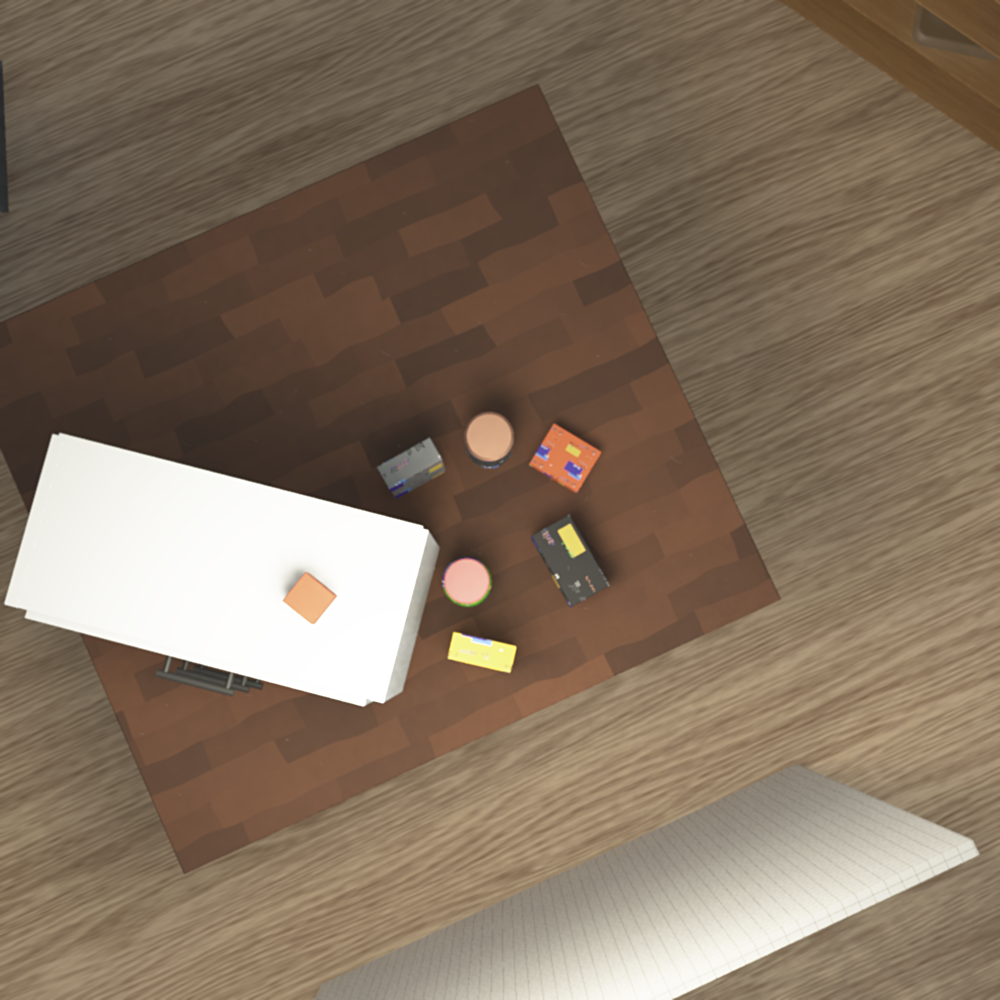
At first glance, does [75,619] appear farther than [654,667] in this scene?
No

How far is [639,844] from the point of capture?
118.46 inches

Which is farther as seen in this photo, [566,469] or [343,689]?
[566,469]

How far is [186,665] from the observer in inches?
87.33

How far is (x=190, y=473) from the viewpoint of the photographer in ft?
6.711

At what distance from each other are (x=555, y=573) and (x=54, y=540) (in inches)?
29.10

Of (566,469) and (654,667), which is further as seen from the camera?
(654,667)

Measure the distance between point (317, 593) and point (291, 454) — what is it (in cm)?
50.9

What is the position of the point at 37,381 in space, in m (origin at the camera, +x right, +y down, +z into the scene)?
(-0.726, -0.186, 2.457)

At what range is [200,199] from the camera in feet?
10.521

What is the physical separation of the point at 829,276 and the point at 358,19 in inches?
43.54

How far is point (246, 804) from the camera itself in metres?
2.401

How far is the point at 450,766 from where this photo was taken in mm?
3108

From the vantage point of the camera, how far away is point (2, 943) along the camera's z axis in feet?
10.098

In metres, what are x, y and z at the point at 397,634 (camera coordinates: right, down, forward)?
(-0.133, 0.174, 2.027)

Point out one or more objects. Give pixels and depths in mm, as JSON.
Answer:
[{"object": "box", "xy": [569, 561], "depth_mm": 2360}]

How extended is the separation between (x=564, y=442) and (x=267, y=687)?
59.5 centimetres

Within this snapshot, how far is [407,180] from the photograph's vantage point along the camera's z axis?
8.153ft
